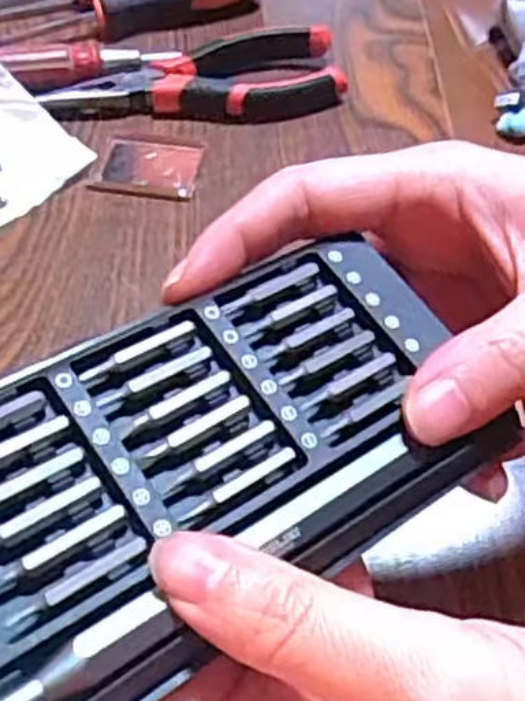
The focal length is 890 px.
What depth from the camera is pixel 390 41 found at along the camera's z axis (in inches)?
18.76

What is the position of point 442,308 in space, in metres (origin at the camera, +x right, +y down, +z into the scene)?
(0.046, -0.011, 0.227)

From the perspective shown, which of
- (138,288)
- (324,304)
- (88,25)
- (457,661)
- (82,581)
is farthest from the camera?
(88,25)

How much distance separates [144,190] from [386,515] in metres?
0.27

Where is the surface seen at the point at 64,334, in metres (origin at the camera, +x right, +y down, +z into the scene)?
(-0.081, -0.007, 0.367)

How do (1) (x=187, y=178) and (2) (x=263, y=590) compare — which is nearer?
(2) (x=263, y=590)

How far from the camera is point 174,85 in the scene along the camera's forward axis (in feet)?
1.43

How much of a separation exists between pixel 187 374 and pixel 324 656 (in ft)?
0.21

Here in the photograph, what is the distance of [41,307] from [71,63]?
5.70 inches

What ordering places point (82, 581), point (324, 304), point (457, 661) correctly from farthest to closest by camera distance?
point (324, 304)
point (82, 581)
point (457, 661)

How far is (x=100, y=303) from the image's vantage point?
0.38 m

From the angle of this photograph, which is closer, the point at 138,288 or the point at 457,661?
the point at 457,661

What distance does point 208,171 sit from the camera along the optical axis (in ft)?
1.37

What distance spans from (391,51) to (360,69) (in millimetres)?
24

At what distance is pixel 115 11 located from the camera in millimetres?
472

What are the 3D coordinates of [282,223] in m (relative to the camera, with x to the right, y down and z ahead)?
(0.005, -0.029, 0.203)

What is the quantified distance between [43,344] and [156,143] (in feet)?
0.41

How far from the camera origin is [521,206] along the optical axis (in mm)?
205

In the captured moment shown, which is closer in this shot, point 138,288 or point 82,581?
point 82,581

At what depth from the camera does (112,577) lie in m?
0.15

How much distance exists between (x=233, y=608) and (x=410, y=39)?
0.40 metres

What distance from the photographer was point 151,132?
17.14 inches

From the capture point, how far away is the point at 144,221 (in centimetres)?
40.3
